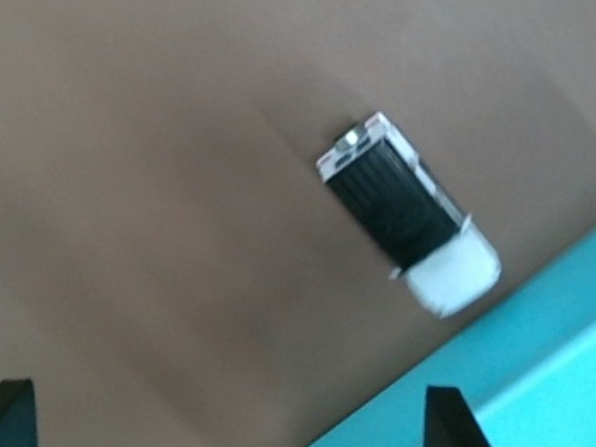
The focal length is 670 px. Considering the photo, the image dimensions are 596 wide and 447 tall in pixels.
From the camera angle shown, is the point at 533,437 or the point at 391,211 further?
the point at 533,437

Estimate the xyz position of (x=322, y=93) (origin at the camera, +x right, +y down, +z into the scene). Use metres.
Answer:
(0.015, -0.080, 0.402)

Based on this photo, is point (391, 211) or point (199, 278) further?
point (199, 278)

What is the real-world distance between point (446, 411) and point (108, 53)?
1.097 feet

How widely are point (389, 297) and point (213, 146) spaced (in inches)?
5.89

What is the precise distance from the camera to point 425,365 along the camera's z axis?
0.437 meters

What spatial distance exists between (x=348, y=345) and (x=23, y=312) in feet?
0.730

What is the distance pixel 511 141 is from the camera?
15.91 inches

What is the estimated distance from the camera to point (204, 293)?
44.4 centimetres

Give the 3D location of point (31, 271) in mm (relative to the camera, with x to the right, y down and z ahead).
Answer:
(-180, 32, 447)

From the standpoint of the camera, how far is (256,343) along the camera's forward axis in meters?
0.452

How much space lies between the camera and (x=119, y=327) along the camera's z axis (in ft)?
1.492

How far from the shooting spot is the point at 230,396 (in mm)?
465

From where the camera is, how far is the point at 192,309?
1.468 ft

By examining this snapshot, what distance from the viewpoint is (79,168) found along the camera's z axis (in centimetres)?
42.4

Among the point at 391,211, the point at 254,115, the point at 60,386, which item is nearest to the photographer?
the point at 391,211

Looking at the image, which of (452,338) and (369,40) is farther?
(452,338)

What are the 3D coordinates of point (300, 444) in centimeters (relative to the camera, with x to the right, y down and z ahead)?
(0.1, 15.1, 47.2)

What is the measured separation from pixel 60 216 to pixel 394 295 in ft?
0.737

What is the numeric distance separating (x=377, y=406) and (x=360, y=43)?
0.750ft

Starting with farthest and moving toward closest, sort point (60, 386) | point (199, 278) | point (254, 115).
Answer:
point (60, 386)
point (199, 278)
point (254, 115)

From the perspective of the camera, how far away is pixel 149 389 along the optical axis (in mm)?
467
